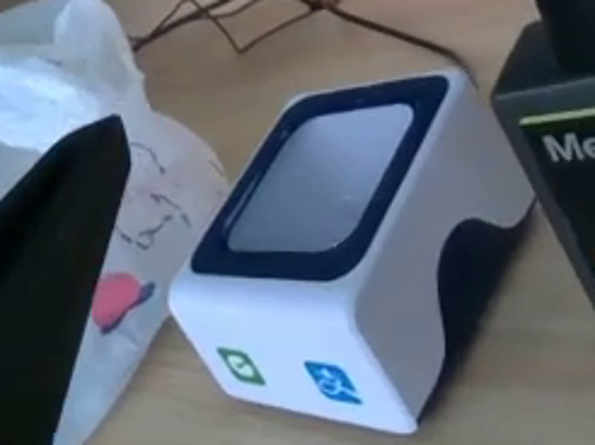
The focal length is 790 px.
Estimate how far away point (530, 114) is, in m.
0.180
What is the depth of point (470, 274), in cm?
26.5
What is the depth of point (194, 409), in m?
0.313
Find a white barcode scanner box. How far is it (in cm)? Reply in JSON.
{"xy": [337, 281], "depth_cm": 23.3}
